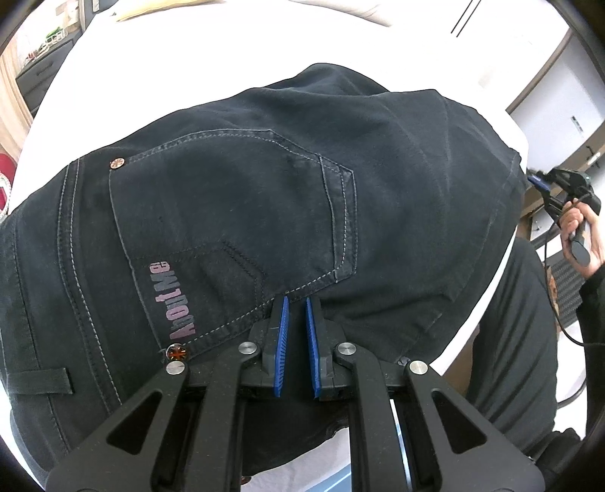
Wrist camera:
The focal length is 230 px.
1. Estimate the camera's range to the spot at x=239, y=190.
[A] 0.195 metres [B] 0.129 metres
[B]
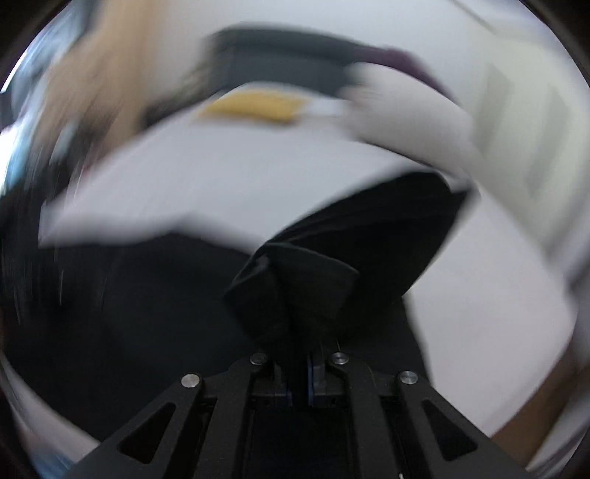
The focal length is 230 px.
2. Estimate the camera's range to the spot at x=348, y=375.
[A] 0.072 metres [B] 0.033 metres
[A]
